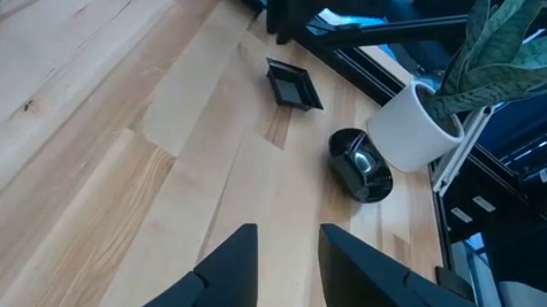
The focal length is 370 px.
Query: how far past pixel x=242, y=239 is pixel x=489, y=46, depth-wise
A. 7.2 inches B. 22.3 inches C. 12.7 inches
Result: C. 12.7 inches
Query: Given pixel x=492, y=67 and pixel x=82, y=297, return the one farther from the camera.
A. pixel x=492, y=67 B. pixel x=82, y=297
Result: A. pixel x=492, y=67
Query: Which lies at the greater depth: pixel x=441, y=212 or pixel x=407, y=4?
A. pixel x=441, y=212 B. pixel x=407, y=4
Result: B. pixel x=407, y=4
